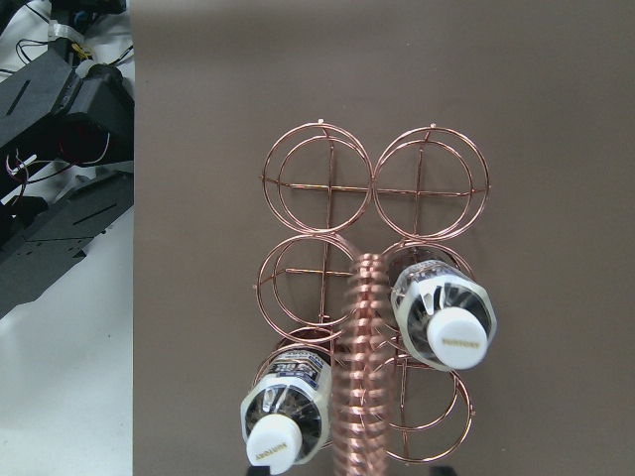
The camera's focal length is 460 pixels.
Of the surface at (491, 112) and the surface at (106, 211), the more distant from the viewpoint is the surface at (106, 211).
